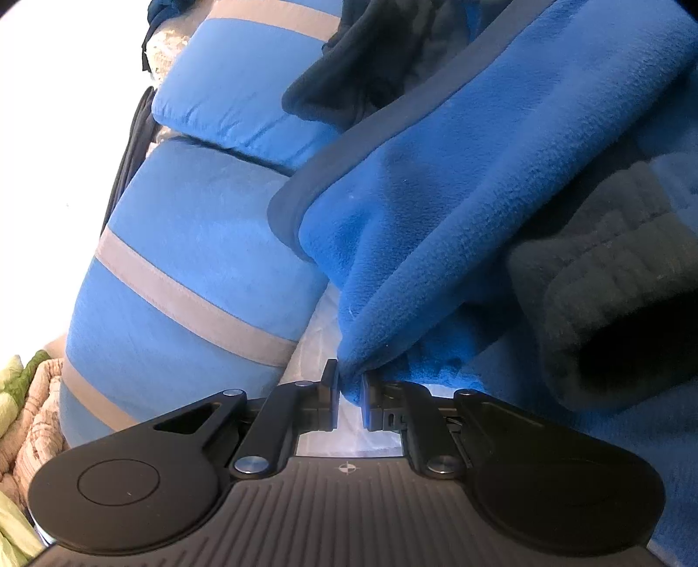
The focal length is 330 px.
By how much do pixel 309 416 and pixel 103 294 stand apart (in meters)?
0.40

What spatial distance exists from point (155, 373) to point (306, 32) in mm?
459

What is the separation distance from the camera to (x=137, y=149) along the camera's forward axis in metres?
0.42

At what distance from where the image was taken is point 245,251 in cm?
34.4

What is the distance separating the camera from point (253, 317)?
14.19 inches

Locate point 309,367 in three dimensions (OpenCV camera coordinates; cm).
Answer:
(-4.0, 8.0, 34.9)

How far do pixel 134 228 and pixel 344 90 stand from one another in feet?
0.99

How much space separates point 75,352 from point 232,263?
0.30 meters

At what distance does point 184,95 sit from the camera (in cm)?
32.9

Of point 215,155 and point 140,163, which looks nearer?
point 215,155

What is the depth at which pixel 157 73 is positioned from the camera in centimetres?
38.8

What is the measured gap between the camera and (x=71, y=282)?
0.62m

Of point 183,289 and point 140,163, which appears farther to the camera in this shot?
point 140,163

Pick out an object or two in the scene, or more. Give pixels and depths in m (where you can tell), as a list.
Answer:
- striped cushions (205,244): 0.343 m
- blue fleece garment (458,183)
- knitted throw (33,419)

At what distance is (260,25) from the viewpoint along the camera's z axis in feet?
0.96

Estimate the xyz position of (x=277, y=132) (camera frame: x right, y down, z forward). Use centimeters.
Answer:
(-7.9, -18.6, 33.7)

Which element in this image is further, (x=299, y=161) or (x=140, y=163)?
(x=140, y=163)

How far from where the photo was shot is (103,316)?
0.35m
